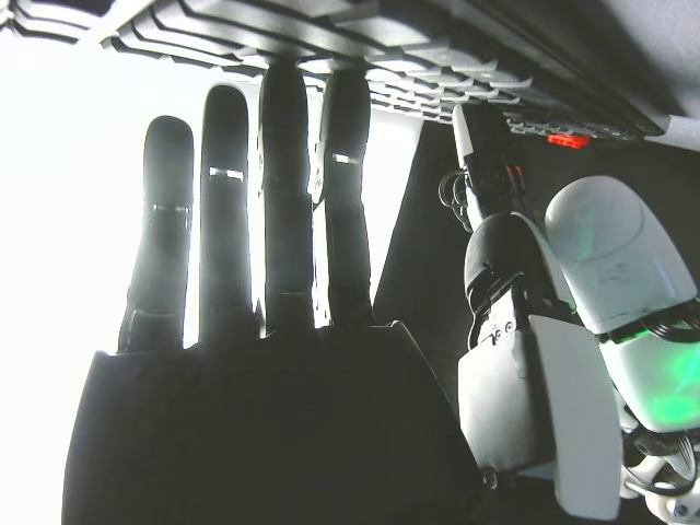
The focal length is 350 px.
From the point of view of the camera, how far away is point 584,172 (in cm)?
52.5

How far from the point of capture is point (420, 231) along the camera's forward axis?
0.530m

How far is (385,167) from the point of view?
47.3cm

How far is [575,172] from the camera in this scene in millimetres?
530

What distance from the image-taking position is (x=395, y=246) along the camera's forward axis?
530 mm
